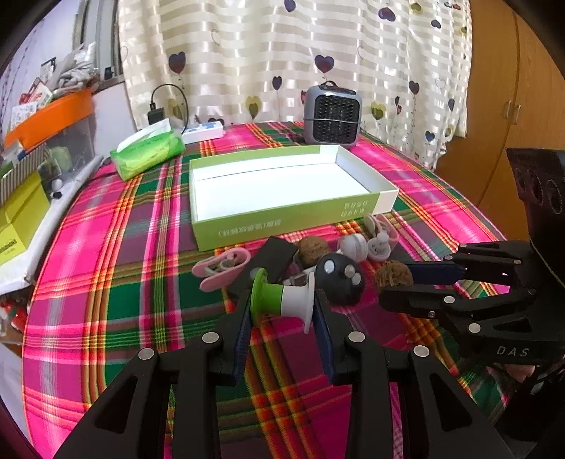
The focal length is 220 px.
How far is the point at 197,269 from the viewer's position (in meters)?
0.169

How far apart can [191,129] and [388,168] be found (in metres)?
0.436

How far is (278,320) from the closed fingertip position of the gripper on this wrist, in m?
0.035

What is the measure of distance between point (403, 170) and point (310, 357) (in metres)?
0.403

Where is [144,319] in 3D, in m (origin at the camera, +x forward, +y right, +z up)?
(0.144, -0.113, -0.065)

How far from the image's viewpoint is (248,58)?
44.4 cm

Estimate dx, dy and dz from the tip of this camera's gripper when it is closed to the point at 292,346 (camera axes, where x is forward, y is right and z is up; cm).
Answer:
(1.0, 0.7, -4.0)

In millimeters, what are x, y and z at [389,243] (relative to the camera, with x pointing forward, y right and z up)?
(205, 109, -4)

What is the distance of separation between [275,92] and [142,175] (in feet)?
1.430

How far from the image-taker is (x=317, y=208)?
210mm

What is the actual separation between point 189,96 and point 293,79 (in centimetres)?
30.4

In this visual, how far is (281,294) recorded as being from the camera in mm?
107

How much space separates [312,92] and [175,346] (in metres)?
0.435

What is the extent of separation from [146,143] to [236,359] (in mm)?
409

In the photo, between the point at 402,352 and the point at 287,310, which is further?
the point at 287,310

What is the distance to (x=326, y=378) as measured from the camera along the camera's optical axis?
0.124 metres

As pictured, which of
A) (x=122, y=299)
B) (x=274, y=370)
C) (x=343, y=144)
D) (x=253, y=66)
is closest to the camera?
(x=274, y=370)

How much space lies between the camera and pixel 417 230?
245mm

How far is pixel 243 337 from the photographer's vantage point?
0.083m

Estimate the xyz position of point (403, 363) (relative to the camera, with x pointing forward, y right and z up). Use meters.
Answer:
(0.063, 0.046, -0.046)

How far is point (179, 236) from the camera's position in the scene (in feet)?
0.695

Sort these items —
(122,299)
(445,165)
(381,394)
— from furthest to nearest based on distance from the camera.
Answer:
(445,165) → (122,299) → (381,394)

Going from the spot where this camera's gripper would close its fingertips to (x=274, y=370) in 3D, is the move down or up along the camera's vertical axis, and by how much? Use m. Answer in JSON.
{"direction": "down", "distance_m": 0.053}

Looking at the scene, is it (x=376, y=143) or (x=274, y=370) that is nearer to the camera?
(x=274, y=370)

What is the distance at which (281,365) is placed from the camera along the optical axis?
0.427 feet

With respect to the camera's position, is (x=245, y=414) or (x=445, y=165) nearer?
(x=245, y=414)

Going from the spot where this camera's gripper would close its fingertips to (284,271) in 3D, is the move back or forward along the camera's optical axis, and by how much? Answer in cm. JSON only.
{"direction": "forward", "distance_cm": 3.6}
